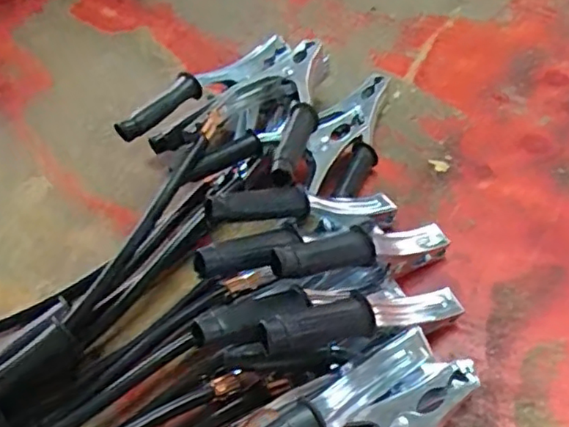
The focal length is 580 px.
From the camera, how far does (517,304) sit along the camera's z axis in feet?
1.213

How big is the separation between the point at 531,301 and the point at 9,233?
375mm

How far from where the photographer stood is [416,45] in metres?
0.543

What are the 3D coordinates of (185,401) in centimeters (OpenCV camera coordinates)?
(-5.6, 10.7, 33.7)

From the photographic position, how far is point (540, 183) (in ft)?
1.412

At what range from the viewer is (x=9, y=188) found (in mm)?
477

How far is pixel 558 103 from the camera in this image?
48.4 cm

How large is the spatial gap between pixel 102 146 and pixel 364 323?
289 mm

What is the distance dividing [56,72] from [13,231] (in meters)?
0.194

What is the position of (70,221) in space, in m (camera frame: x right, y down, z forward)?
(-0.158, 0.006, 0.450)

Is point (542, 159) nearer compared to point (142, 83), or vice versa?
point (542, 159)

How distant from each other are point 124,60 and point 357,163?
0.868 ft

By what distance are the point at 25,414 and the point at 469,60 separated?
44.1cm

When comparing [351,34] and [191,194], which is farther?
[351,34]

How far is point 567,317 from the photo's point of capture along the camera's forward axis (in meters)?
0.360

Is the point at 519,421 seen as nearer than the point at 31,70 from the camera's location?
Yes

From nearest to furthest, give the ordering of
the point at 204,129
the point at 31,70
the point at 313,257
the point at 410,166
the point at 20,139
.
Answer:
the point at 313,257, the point at 204,129, the point at 410,166, the point at 20,139, the point at 31,70

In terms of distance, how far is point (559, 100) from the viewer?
486mm

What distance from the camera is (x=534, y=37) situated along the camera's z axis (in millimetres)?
537

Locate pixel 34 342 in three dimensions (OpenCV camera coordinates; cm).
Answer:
(-14.0, 7.3, 34.2)

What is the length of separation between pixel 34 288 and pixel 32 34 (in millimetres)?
308

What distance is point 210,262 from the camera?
315mm

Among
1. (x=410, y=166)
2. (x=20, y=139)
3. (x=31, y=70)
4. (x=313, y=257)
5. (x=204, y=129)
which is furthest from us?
(x=31, y=70)
